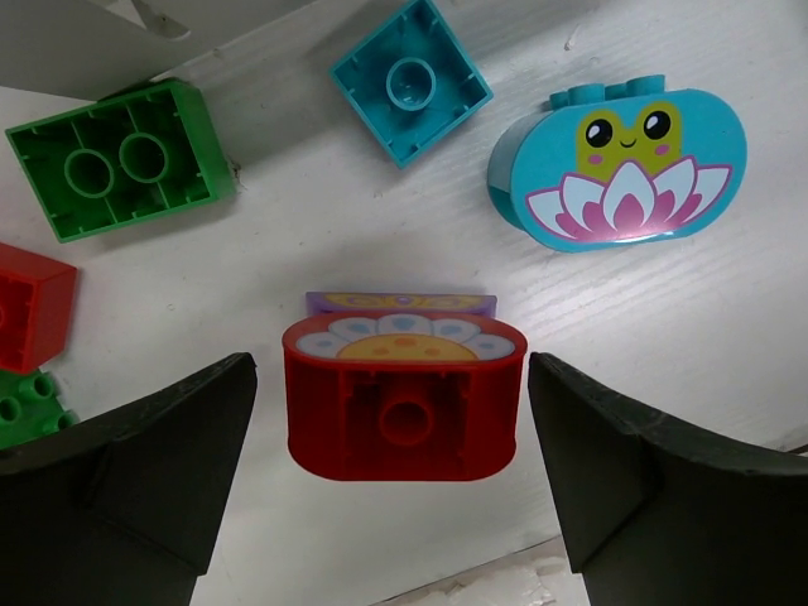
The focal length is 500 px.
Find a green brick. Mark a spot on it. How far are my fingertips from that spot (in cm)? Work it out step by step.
Where the fingertips would meet: pixel (388, 364), depth ≈ 14.9 cm
Green brick: pixel (130, 158), depth ≈ 13.3 cm
Ahead = object depth - fingertip depth = 13.3 - 14.9 = -1.6 cm
Right of the fingertips ≈ -7.0 cm
Down from the fingertips ≈ -5.8 cm
Straight-line distance = sqrt(ahead^2 + right^2 + down^2) = sqrt((-1.6)^2 + (-7.0)^2 + (-5.8)^2) = 9.2 cm
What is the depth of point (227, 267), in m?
0.165
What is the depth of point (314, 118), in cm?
15.1
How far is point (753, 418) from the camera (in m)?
0.191
